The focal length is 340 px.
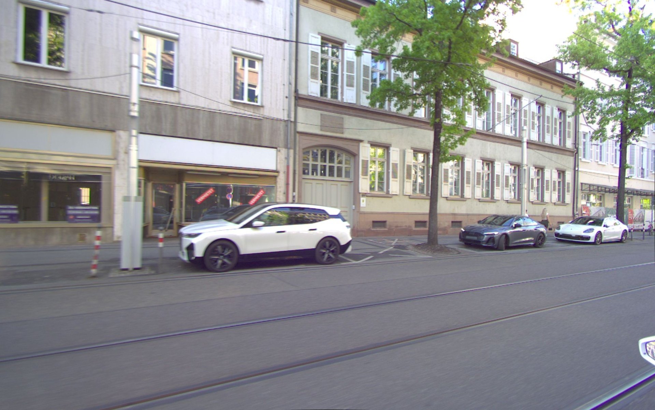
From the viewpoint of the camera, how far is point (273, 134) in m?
14.3

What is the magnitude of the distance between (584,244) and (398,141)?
1013 centimetres

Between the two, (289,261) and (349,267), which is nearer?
(349,267)

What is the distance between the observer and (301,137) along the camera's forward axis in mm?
15103

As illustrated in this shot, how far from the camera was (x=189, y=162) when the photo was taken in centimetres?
1277

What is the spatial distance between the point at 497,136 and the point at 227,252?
20.0 m

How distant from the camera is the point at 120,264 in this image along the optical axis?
7848 mm

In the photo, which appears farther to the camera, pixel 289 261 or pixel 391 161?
pixel 391 161

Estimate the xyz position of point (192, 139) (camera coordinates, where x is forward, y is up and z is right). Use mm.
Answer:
(12808, 2497, -5256)

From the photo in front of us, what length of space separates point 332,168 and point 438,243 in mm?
7826

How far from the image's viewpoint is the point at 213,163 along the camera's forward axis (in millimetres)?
13238

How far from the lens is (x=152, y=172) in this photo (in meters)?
13.8

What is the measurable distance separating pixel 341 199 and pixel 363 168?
73.2 inches

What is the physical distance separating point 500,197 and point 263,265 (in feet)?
61.2

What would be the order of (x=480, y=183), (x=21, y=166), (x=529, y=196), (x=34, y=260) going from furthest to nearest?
(x=529, y=196), (x=480, y=183), (x=21, y=166), (x=34, y=260)

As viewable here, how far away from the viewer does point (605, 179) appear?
2961cm

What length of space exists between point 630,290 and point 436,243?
6902 mm

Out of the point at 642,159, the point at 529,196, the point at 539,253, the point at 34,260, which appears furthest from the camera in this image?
the point at 642,159

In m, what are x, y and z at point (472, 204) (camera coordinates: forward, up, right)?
(20.93, 0.16, 8.87)

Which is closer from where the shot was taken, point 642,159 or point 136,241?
point 136,241

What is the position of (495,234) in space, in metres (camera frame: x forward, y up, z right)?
(13.89, -1.08, 6.83)

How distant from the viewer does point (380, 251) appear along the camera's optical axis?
473 inches

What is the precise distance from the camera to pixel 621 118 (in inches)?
793
